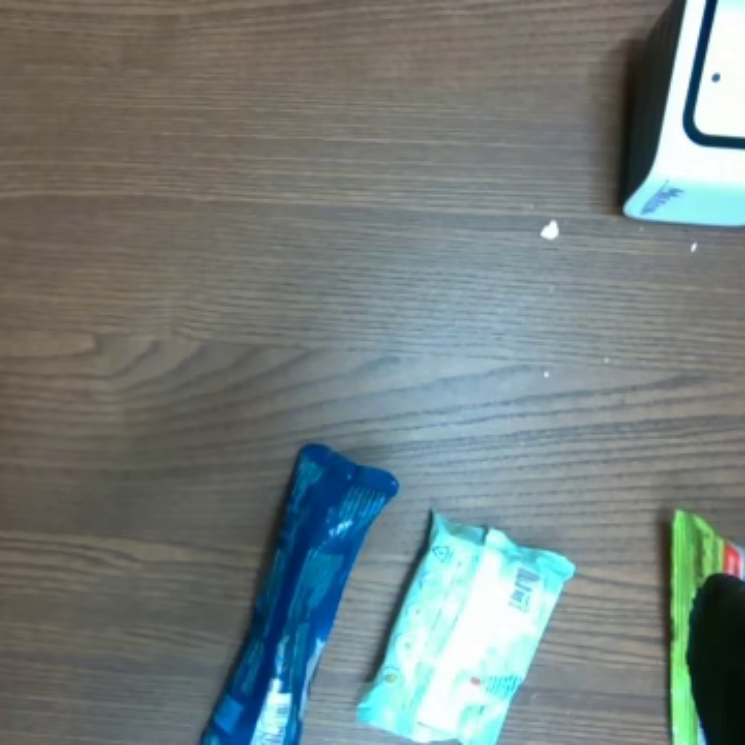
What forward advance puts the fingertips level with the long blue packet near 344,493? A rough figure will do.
Approx. 24 centimetres

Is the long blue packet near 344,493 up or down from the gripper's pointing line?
Down

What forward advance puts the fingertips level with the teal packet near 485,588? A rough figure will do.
Approx. 21 centimetres

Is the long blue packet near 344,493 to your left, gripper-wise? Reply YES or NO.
NO

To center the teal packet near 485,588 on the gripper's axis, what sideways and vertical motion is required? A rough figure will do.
9 centimetres to the right, 20 centimetres down

